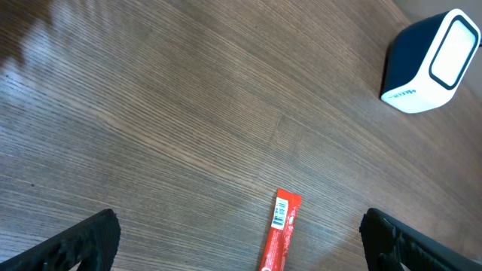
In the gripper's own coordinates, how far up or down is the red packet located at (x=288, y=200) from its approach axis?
12.0 centimetres down
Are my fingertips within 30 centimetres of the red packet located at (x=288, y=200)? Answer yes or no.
yes
